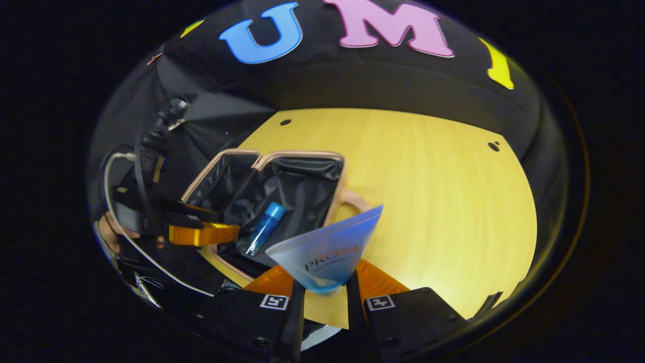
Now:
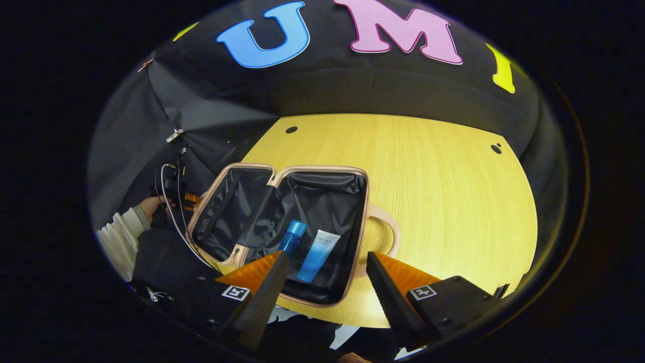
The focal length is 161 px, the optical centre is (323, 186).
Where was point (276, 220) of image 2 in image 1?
[256, 202]
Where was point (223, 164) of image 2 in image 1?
[218, 151]
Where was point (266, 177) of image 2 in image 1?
[252, 161]
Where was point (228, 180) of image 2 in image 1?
[219, 165]
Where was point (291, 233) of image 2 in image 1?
[269, 216]
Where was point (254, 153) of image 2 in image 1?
[247, 143]
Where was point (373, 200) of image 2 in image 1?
[353, 189]
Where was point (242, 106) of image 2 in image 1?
[241, 99]
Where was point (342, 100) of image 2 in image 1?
[335, 94]
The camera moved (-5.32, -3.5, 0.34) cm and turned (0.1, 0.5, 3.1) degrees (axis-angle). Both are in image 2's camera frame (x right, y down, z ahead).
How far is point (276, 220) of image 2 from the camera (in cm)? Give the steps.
Match in image 1: (256, 202)
Lens distortion: too large to triangulate
Depth ≈ 35.5 cm
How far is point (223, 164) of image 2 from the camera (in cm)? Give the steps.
Match in image 1: (218, 151)
Lens distortion: too large to triangulate
Depth ≈ 70.6 cm
